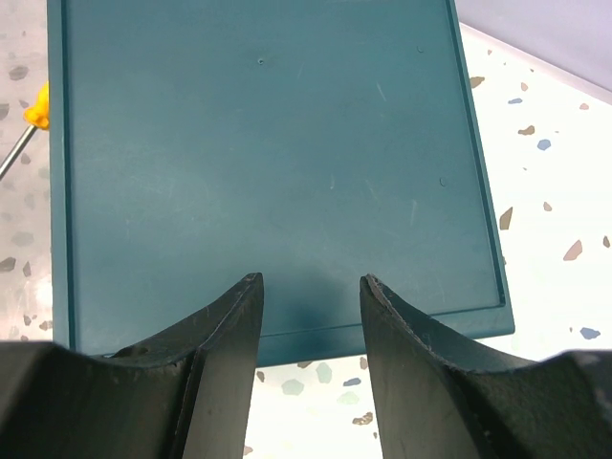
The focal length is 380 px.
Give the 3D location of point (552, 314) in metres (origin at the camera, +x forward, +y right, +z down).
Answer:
(0.359, 0.230, 0.076)

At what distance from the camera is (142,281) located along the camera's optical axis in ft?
0.62

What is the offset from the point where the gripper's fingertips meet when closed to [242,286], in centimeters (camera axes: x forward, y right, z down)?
(-2.2, -2.3, -0.1)

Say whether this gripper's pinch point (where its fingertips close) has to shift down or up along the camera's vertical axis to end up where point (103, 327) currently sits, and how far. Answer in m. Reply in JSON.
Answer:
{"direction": "down", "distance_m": 0.027}

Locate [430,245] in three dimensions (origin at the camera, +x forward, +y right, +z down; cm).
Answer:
(19.8, 6.2, 0.5)

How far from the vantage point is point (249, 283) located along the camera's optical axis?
0.422 ft

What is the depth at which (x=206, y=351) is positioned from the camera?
2.91 inches

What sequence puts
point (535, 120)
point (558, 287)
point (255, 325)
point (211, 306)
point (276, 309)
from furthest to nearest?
1. point (535, 120)
2. point (558, 287)
3. point (276, 309)
4. point (255, 325)
5. point (211, 306)

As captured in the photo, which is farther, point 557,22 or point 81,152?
point 557,22

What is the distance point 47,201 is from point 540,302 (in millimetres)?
480

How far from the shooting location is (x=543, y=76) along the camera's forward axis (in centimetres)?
39.5

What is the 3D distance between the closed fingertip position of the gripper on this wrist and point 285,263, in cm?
4.6

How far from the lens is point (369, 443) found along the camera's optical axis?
13.15 inches

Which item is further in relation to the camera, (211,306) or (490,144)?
(490,144)

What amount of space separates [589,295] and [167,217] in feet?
1.28

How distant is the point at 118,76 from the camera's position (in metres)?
0.20

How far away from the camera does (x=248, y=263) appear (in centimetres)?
19.2

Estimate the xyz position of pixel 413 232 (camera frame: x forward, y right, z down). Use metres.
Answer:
(0.199, 0.053, -0.001)

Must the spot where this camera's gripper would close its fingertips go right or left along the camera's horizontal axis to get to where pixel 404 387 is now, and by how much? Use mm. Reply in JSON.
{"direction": "right", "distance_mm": 21}

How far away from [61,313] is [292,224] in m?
0.12

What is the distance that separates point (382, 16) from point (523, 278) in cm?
27.7

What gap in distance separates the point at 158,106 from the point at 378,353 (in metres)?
0.17

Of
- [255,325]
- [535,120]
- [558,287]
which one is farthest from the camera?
[535,120]

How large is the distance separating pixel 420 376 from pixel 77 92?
0.733 feet

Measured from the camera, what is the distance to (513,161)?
1.244 feet

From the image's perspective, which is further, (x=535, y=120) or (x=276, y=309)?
(x=535, y=120)

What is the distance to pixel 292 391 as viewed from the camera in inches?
13.26
